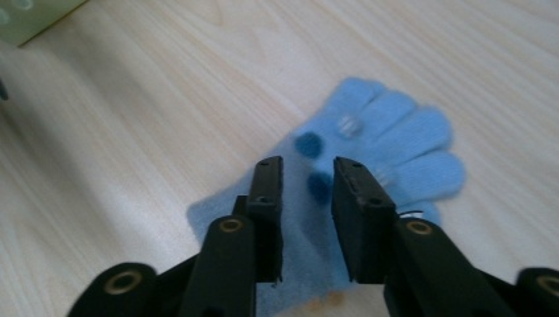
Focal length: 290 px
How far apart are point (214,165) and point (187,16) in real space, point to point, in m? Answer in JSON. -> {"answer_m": 0.105}
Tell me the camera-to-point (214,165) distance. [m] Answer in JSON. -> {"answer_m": 0.161}
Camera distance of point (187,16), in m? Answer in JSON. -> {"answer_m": 0.190}
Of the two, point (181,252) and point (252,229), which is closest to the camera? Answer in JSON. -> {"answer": "point (252,229)"}
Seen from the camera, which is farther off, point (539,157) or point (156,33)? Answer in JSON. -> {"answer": "point (156,33)"}
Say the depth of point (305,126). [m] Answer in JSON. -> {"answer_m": 0.145}
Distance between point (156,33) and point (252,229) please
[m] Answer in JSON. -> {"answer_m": 0.173}
